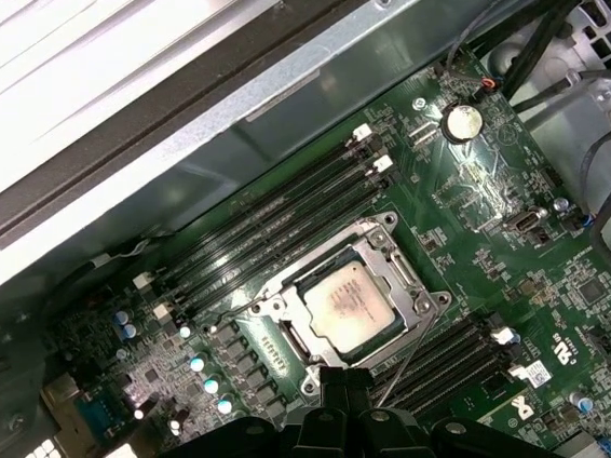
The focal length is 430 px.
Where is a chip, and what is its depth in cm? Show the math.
Position in the image: (348, 306)
Opposite edges: (325, 277), (367, 341)
Apparent size = √((367 − 325)² + (341 − 277)²) = 77 px
Actual size ≈ 4.4 cm
Distance from the camera = focal length × actual size / apparent size = 430 × 4.4 / 77 = 24.6 cm
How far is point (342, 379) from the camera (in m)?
0.13
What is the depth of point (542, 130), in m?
0.26
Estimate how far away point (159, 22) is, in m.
0.28
